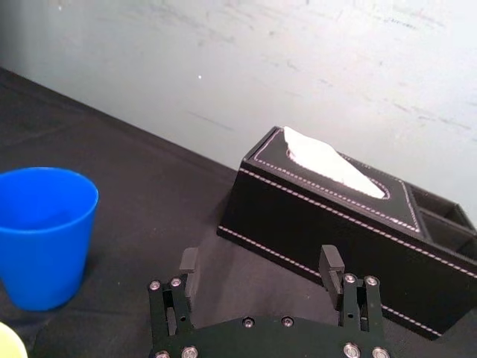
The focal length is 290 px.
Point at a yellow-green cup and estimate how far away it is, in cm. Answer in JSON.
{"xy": [13, 342], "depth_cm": 10.9}
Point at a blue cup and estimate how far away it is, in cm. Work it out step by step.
Position in the image: (48, 204)
Edge pixels: (49, 168), (49, 308)
Size in pixels = 308 - 168 = 140 px
Physical size ~ 9.5 cm
Depth = focal length * physical size / size in pixels = 290 * 9.5 / 140 = 19.7 cm
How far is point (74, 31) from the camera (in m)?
0.73
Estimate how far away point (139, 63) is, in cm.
70.5
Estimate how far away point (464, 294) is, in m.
0.25
